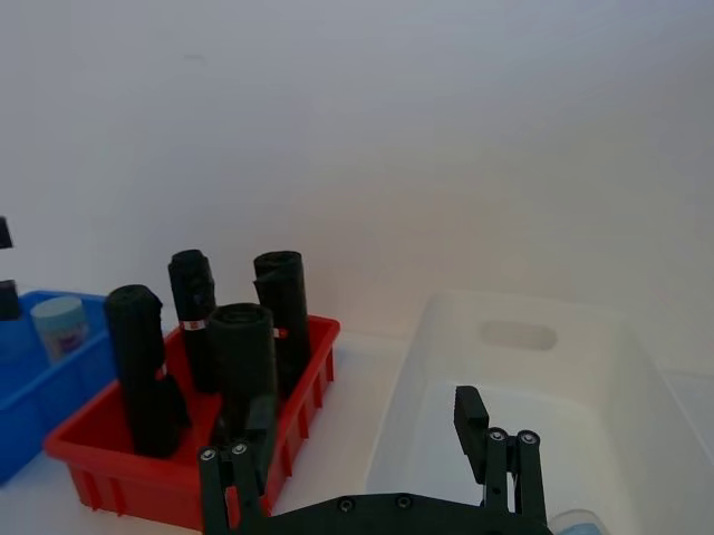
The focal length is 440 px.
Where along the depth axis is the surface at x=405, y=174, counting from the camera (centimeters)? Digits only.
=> 51.2
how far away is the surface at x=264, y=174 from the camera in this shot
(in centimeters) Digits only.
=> 55.6
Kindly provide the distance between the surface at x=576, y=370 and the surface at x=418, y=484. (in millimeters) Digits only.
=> 205
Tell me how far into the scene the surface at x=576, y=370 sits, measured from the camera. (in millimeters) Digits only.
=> 449
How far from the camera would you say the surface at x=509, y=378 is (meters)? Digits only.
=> 0.477
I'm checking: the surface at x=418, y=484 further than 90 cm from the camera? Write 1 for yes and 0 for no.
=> 0
